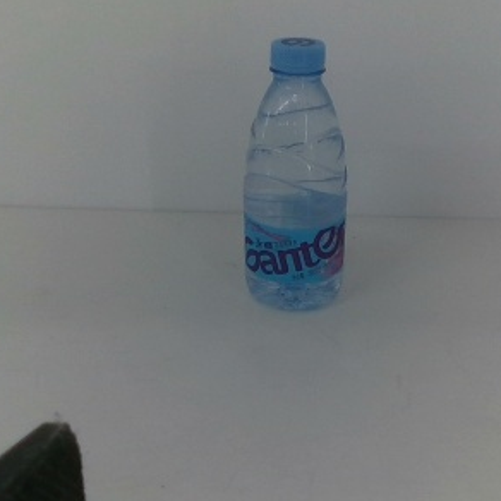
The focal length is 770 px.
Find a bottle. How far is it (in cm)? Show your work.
Pixel: (297, 172)
Edges: (295, 38), (295, 309)
Span in pixels = 309 - 38 = 271 px
True span ≈ 16.9 cm
Depth = focal length * true span / span in pixels = 770 * 16.9 / 271 = 48.0 cm
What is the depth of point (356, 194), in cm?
64.2
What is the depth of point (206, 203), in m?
0.648
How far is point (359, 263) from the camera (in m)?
0.579
